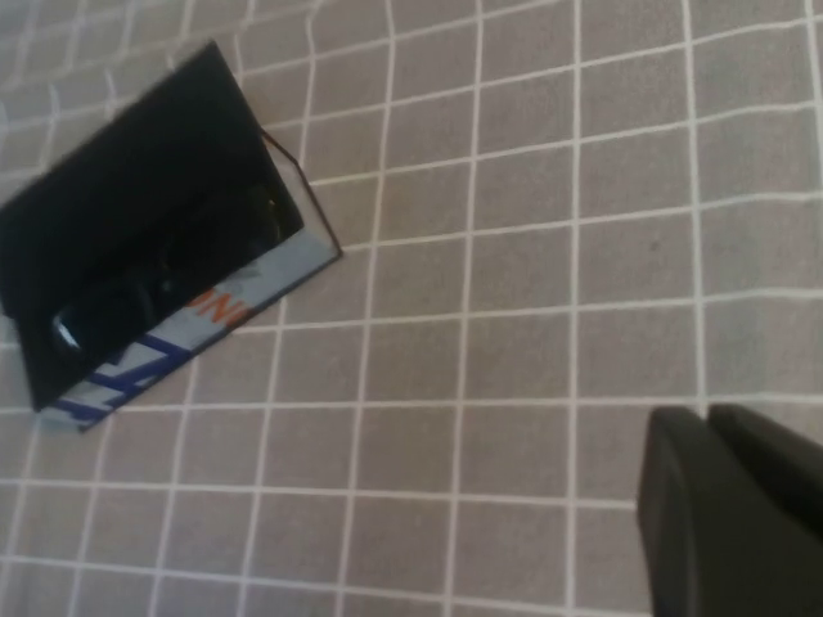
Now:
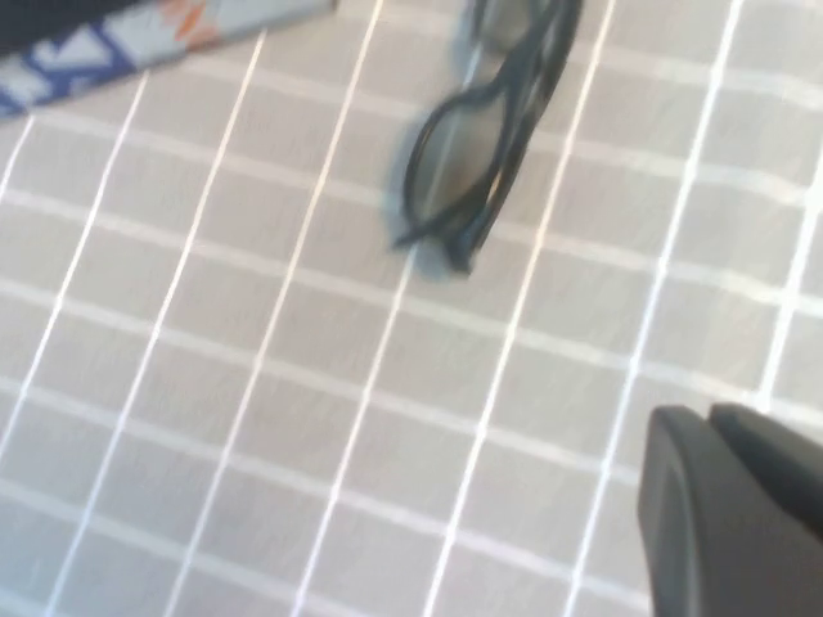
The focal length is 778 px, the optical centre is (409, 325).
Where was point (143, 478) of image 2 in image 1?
out of view
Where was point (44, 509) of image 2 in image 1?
out of view
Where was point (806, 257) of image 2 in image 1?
out of view
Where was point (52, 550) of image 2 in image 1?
out of view
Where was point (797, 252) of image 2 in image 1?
out of view
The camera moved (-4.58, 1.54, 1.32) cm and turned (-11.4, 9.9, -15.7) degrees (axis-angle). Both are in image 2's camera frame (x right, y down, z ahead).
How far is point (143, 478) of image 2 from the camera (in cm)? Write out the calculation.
Match in image 1: out of view, so can't triangulate
Depth ≈ 33.1 cm
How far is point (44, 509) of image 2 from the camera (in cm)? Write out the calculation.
Match in image 1: out of view, so can't triangulate
Depth ≈ 33.6 cm
